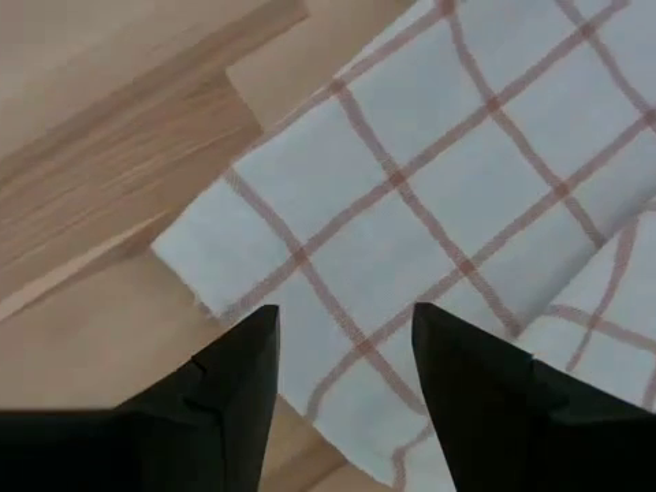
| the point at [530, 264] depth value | 23.6 centimetres |
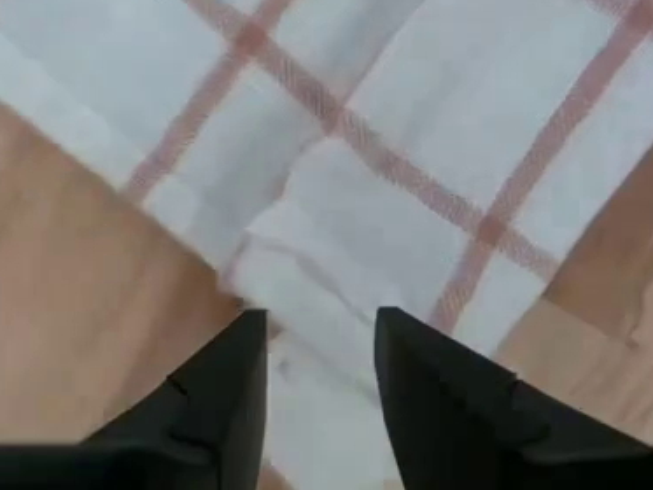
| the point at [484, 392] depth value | 7.3 centimetres |
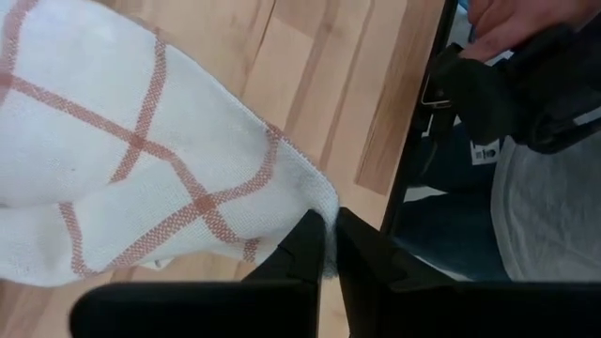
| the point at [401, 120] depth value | 34.5 centimetres |
